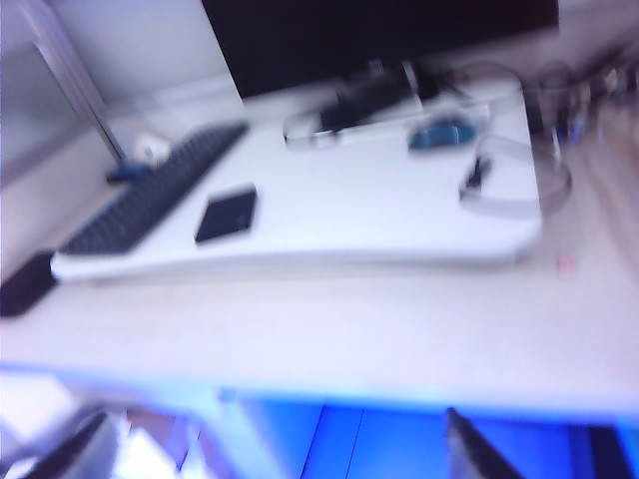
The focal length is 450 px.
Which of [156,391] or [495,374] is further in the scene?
[156,391]

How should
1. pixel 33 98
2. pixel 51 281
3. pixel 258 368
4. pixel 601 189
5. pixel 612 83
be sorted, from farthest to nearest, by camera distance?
pixel 33 98, pixel 51 281, pixel 612 83, pixel 601 189, pixel 258 368

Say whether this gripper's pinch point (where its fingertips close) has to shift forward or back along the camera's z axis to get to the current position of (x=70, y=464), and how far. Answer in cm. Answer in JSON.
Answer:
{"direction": "back", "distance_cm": 1.8}

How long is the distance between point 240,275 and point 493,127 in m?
0.423

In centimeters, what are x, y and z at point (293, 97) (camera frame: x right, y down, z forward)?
(-6.6, -29.0, 93.6)

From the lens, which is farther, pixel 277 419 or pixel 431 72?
pixel 277 419

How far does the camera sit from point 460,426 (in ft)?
0.294

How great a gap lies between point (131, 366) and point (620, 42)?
0.866 meters

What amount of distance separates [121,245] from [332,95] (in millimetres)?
495

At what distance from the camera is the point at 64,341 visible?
0.653m

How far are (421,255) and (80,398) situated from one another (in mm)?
837

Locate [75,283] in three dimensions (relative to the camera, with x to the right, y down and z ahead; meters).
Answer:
(-0.425, 0.078, 0.777)

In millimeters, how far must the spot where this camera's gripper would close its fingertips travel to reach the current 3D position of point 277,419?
990

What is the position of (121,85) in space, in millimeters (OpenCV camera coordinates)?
(-475, -356, 1064)

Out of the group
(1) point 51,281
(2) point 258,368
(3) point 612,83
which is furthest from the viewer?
(1) point 51,281

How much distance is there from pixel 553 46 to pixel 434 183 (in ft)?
1.238

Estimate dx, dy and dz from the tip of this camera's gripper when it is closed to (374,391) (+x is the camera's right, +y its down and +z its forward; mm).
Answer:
(57, 112, 347)

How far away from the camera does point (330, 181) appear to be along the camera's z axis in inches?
26.79

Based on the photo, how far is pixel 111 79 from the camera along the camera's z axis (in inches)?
41.78

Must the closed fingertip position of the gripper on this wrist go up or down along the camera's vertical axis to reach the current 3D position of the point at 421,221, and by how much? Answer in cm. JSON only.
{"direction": "up", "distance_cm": 5.7}

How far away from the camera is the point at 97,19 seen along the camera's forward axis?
0.975 m

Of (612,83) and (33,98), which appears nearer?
(612,83)

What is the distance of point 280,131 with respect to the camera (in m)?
0.922

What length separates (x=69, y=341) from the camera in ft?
2.128

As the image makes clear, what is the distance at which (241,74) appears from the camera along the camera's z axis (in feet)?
2.754

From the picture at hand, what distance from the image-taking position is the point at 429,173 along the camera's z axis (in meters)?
0.612

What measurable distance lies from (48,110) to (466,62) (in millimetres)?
906
